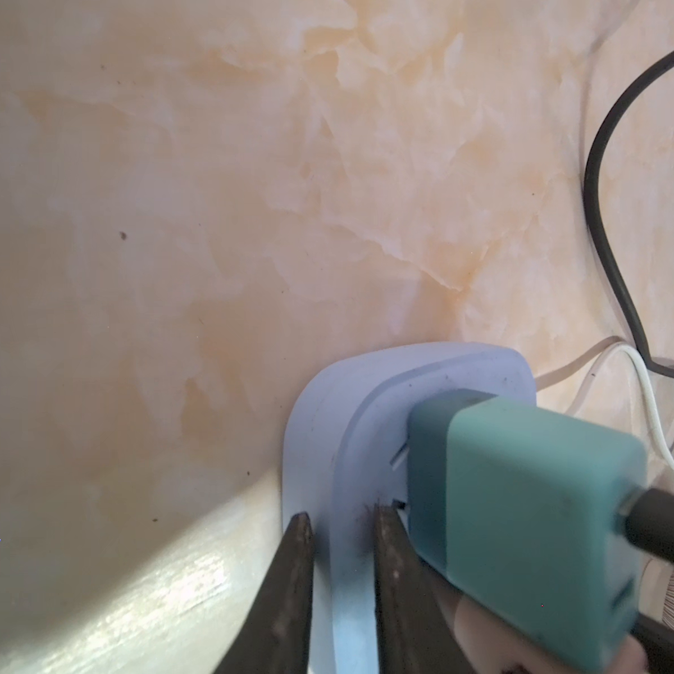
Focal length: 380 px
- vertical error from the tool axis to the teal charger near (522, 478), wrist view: Up: 2.7 centimeters.
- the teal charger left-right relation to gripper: Right.
